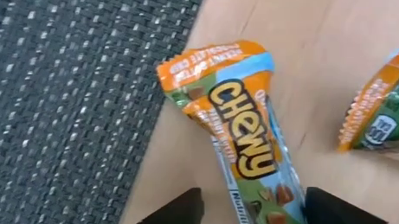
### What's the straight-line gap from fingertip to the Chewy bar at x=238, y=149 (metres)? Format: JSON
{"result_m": 0.03}

